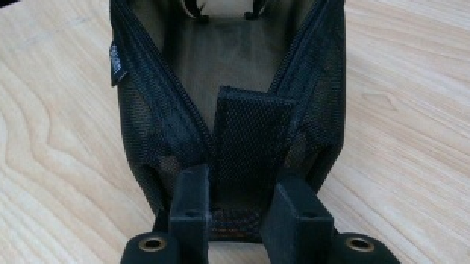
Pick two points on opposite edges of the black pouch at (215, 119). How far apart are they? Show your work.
Physical size ~ 6.4 cm
Endpoints: (122, 119), (343, 119)
Size in pixels = 343 - 122 = 221 px
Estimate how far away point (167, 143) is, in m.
0.093
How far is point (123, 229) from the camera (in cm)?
15.6
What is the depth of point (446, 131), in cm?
17.8
